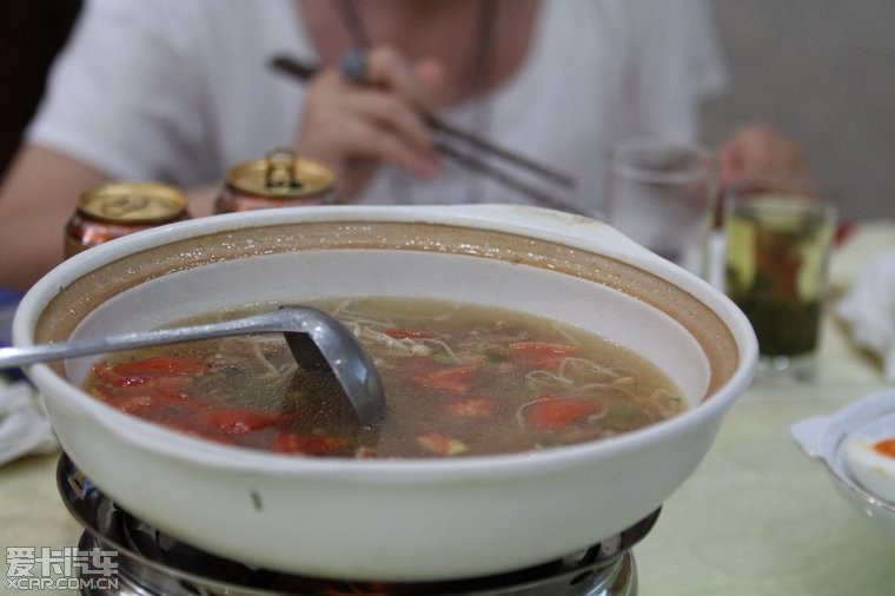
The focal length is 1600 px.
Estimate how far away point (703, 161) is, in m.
1.03
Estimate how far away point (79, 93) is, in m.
1.26
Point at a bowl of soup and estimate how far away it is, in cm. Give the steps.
Position in the image: (462, 370)
Opposite edges: (32, 376), (744, 388)
Span in the image = sqrt((744 - 32)**2 + (388 - 376)**2) = 712 px
Actual span ~ 27.1 cm
Depth = focal length * actual span / span in the image = 1600 * 27.1 / 712 = 60.9 cm
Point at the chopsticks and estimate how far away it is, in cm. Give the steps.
Position in the image: (471, 140)
Opposite edges: (273, 58), (579, 211)
Span in the image = sqrt((579 - 273)**2 + (211 - 58)**2) = 342 px
Actual span ~ 24.1 cm
Depth = focal length * actual span / span in the image = 1600 * 24.1 / 342 = 112.7 cm
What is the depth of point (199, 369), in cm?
63.3
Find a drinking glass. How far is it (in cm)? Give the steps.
Position in the image: (781, 273)
Opposite edges: (771, 191), (790, 379)
Span in the image = sqrt((790 - 771)**2 + (379 - 191)**2) = 189 px
Actual span ~ 10.9 cm
Depth = focal length * actual span / span in the image = 1600 * 10.9 / 189 = 92.3 cm
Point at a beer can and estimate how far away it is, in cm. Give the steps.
Position in the image: (121, 212)
Opposite edges: (65, 230), (185, 194)
Span in the image = sqrt((185 - 65)**2 + (230 - 194)**2) = 125 px
Actual span ~ 5.9 cm
Depth = focal length * actual span / span in the image = 1600 * 5.9 / 125 = 75.5 cm
